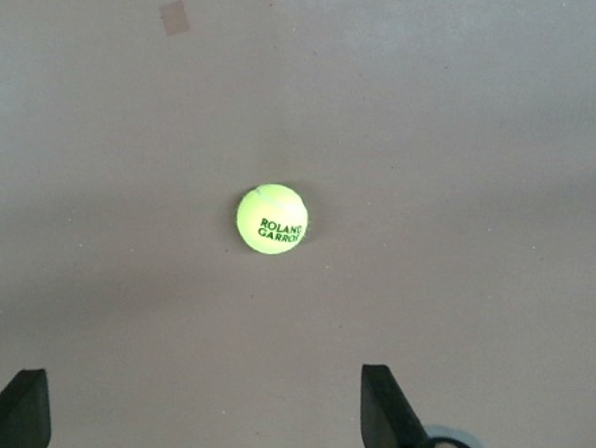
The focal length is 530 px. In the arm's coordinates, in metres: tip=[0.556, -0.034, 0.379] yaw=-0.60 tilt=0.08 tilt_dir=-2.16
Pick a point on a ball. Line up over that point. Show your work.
Ball: at (272, 219)
Spot straight below the gripper: (231, 175)
Error right in the image ~ 0.038 m
Error up in the image ~ -0.031 m
Image right, in the arm's axes = (cos(yaw), sin(yaw)) = (cos(-0.60), sin(-0.60)) = (0.825, -0.565)
Image up, in the arm's axes = (-sin(yaw), cos(yaw)) = (0.565, 0.825)
Move = error right * image right + error up * image up = 0.038 * (0.825, -0.565) + (-0.031) * (0.565, 0.825) = (0.014, -0.047) m
Target = tip + move = (0.556, -0.034) + (0.014, -0.047) = (0.570, -0.081) m
Distance to move = sqrt(0.014**2 + (-0.047)**2) = 0.049 m
Lined up before the move (within 0.02 m)? 0.049 >= 0.02, so no
